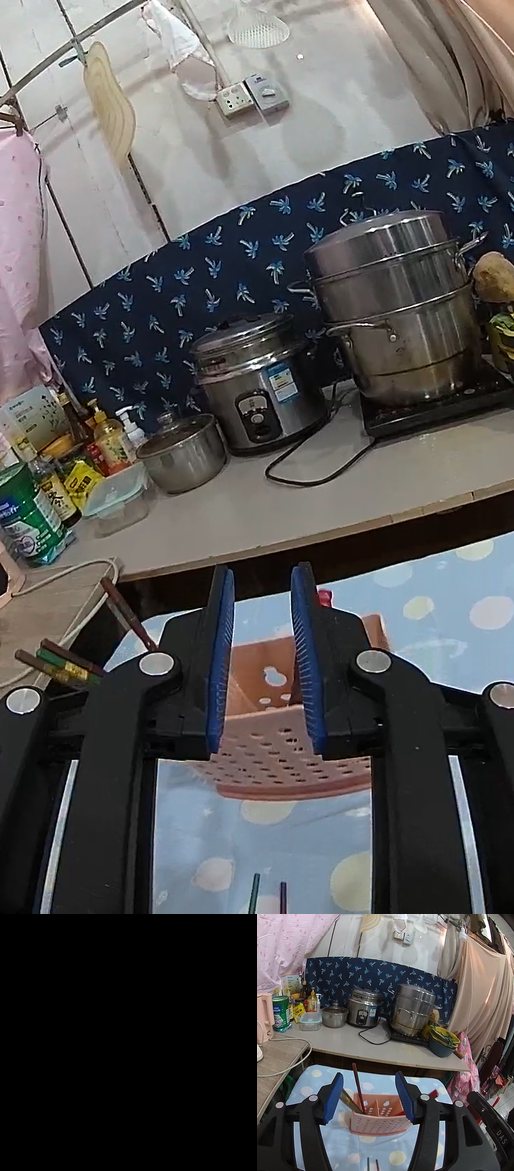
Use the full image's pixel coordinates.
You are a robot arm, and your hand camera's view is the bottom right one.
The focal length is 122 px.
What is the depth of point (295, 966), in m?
0.742
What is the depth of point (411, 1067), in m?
0.751
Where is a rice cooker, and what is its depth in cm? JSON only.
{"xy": [364, 1011], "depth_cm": 78.6}
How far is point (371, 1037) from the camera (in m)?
0.774
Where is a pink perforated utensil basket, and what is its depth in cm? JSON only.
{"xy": [378, 1119], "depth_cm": 22.9}
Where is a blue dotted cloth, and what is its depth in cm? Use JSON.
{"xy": [309, 1090], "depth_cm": 39.1}
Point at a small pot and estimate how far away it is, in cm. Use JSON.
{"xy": [335, 1013], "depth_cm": 74.2}
